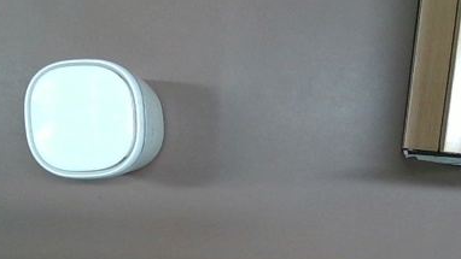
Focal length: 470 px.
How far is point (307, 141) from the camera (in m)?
0.642
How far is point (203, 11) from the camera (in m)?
0.626
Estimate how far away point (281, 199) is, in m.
0.652
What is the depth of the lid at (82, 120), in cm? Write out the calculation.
True span ≈ 12.3 cm
Endpoints: (82, 60), (82, 172)
Apparent span = 172 - 60 = 112 px
Depth = focal length · true span / apparent span = 470 · 12.3 / 112 = 51.6 cm
